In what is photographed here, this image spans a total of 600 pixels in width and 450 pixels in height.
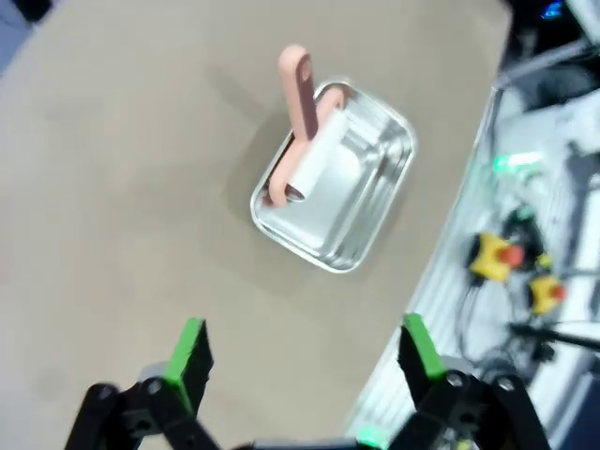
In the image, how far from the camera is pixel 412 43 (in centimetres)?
43.7

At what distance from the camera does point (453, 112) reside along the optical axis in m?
0.452

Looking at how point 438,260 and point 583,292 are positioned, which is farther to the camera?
point 583,292

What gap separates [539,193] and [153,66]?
2.767 ft

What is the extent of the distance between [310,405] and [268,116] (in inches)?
13.68

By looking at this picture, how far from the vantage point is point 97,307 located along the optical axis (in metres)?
0.314

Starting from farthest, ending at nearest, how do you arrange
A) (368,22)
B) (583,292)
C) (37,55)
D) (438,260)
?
(583,292) → (438,260) → (368,22) → (37,55)

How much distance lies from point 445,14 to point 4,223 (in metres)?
0.711

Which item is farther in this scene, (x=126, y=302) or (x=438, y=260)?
(x=438, y=260)

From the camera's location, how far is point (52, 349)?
0.296 m

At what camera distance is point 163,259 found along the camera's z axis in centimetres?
33.6

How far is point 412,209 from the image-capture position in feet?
1.390

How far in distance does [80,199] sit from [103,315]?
0.127 m

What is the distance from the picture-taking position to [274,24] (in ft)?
1.228

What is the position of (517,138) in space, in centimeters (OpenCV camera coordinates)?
(47.8, -20.1, 62.3)

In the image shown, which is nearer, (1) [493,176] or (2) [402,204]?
(2) [402,204]

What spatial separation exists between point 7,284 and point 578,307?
1.231 meters

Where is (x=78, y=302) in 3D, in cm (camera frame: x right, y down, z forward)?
(-23.8, 7.8, 30.8)

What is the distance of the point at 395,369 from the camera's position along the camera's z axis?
0.580 metres

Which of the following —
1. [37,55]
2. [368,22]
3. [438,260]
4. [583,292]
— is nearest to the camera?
[37,55]

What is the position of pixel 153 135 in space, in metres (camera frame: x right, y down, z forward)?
(-0.156, -0.101, 0.333)

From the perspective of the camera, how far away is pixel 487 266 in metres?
0.581

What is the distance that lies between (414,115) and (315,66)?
0.497ft
